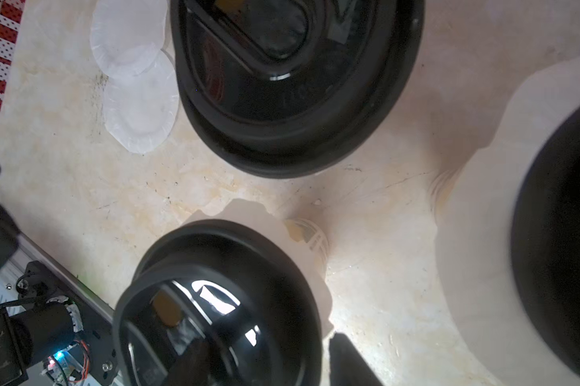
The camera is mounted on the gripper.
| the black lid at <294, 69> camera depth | 3.3 inches. |
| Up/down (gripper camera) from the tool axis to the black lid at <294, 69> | Up. |
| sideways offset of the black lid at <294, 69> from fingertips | Right by 0.3 inches. |
